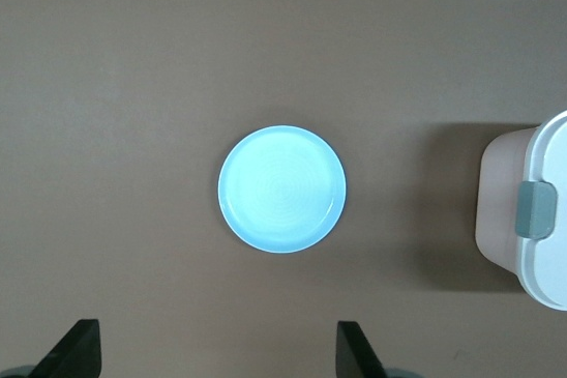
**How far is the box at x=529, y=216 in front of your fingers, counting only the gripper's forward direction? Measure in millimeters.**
291 mm

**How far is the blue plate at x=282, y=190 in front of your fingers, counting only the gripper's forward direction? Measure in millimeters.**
439 mm

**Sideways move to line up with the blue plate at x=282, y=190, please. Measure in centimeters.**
right: 6.8 cm

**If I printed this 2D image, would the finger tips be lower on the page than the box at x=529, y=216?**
yes

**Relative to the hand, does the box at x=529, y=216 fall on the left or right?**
right

